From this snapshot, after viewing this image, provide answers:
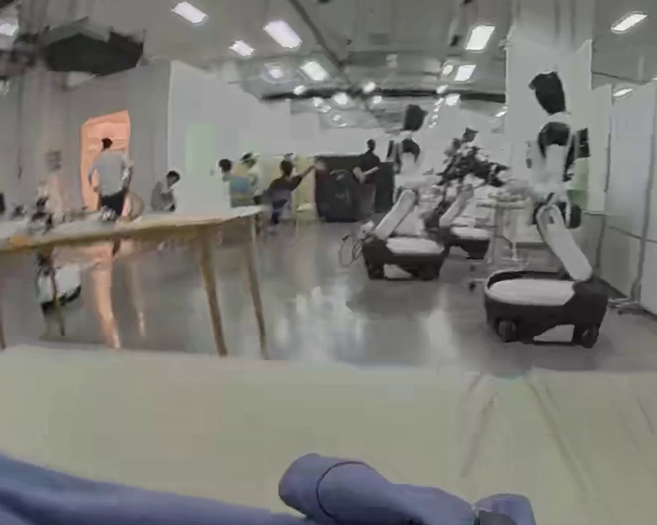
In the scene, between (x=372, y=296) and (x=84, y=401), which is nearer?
(x=84, y=401)

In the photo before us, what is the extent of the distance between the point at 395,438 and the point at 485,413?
0.184m

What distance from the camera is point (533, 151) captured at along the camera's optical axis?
2185 mm

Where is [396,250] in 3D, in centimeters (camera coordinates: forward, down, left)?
(367.6, -10.4, -57.0)

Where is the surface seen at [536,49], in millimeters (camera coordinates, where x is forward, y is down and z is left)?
(4939, -2969, -2521)

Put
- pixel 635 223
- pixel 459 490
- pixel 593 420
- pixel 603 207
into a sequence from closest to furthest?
pixel 459 490
pixel 593 420
pixel 635 223
pixel 603 207

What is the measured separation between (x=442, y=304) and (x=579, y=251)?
3.718ft

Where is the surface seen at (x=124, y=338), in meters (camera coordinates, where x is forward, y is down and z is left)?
(2.779, 0.447, 1.405)

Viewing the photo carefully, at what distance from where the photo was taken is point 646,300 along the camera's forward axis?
8.191ft

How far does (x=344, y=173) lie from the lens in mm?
7564

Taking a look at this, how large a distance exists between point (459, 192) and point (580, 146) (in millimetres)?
2602

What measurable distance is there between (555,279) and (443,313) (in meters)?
0.826

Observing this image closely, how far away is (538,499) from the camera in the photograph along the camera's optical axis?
0.468 m

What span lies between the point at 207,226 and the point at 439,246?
239.1cm

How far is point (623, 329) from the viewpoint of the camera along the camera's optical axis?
2.294m

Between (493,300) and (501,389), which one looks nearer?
(501,389)

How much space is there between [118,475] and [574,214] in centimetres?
243.9

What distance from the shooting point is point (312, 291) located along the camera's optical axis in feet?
11.832

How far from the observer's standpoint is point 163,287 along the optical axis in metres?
4.241

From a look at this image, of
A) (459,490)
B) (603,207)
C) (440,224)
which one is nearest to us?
(459,490)

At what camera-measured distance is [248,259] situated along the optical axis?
249.7cm

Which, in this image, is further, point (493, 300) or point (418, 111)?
point (418, 111)

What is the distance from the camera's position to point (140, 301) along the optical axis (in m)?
3.772
